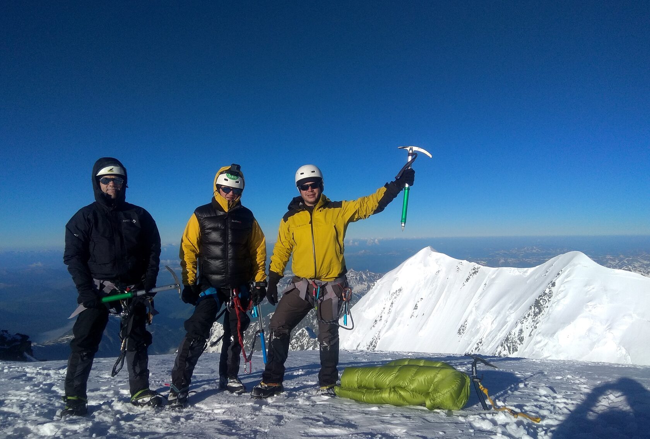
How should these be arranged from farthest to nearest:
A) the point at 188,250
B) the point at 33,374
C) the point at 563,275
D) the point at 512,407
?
the point at 563,275 > the point at 33,374 > the point at 188,250 > the point at 512,407

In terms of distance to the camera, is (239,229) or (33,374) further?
(33,374)

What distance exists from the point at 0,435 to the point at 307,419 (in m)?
3.52

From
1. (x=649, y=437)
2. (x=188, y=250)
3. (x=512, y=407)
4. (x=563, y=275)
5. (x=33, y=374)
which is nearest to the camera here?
(x=649, y=437)

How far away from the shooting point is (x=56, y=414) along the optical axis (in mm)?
4402

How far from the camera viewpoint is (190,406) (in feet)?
15.6

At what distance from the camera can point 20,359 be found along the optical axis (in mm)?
25734

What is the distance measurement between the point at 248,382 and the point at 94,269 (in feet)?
11.9

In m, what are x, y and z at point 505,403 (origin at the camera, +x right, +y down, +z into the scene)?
(2.64, 2.70, 4.68)

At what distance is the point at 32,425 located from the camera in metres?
3.96

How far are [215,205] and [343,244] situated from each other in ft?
7.71

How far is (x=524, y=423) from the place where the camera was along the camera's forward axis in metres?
3.86

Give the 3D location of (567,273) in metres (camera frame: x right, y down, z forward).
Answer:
(43.73, 9.72, 57.69)

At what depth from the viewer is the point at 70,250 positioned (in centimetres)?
456

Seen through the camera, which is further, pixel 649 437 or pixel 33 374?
pixel 33 374

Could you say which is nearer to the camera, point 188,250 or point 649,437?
point 649,437

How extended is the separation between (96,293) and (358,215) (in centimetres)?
413

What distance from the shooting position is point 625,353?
40.3 m

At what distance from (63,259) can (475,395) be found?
6451 mm

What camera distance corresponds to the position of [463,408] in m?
4.45

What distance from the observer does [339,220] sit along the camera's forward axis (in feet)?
18.5

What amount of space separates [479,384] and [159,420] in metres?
4.40

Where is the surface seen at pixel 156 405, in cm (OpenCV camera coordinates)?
(-244, 270, 464)
